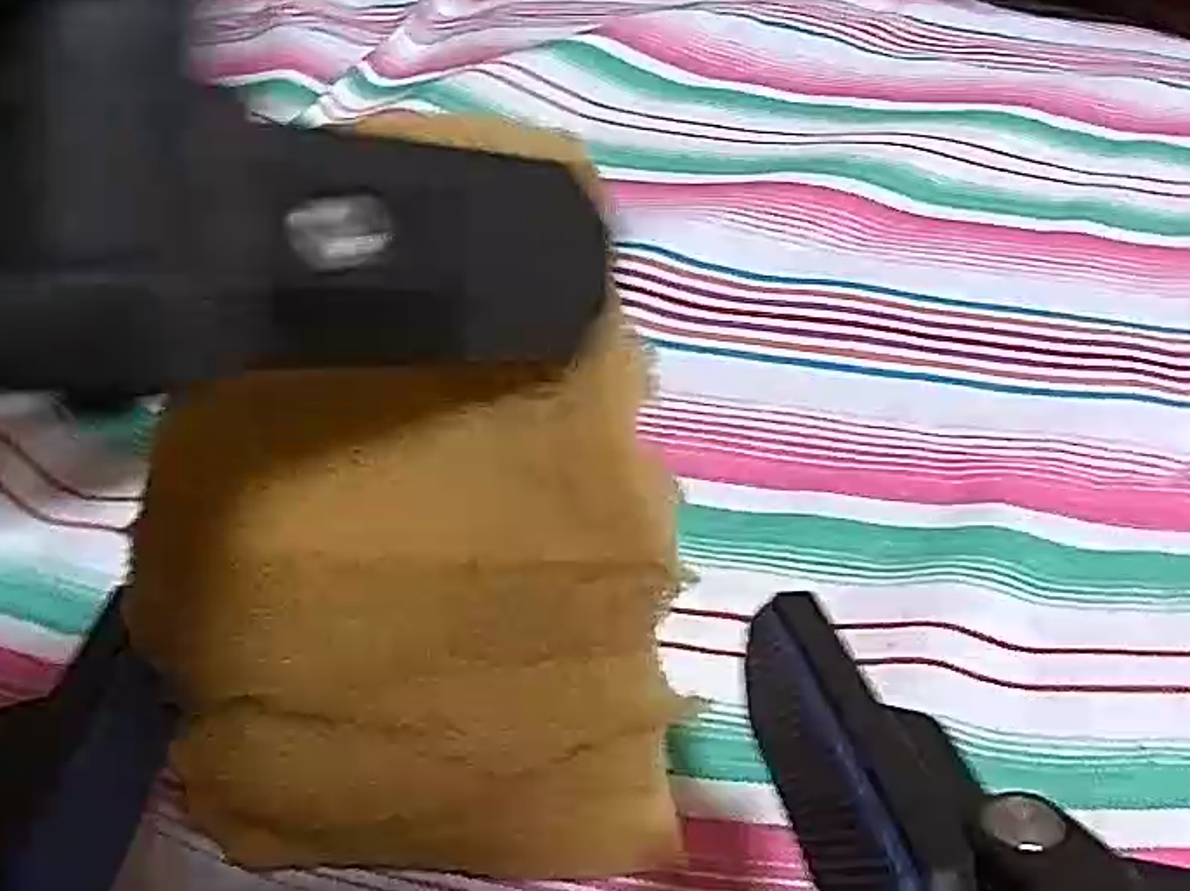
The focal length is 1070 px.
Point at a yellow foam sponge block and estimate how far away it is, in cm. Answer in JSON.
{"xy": [403, 593], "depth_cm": 9.9}
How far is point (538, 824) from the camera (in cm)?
11.6
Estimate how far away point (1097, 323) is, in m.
0.216
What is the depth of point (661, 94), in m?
0.319
